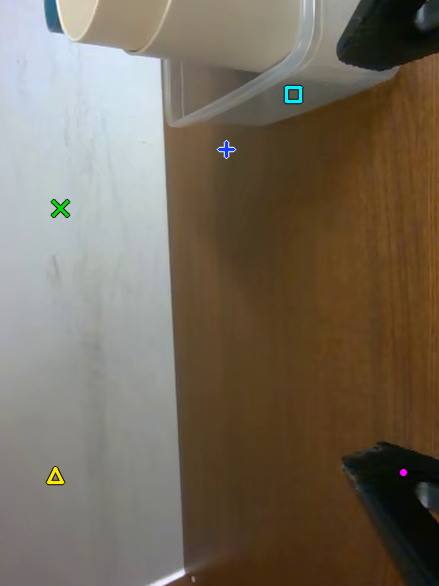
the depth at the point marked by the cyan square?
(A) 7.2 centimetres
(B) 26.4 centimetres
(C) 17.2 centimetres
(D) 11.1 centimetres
B
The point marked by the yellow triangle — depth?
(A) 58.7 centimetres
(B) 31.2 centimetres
A
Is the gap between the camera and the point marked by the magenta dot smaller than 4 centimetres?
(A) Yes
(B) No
B
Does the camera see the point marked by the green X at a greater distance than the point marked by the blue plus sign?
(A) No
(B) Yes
B
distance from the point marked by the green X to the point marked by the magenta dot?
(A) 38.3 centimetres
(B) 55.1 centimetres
B
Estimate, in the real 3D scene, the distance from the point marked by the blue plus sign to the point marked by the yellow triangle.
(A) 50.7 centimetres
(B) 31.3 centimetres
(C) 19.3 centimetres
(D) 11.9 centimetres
A
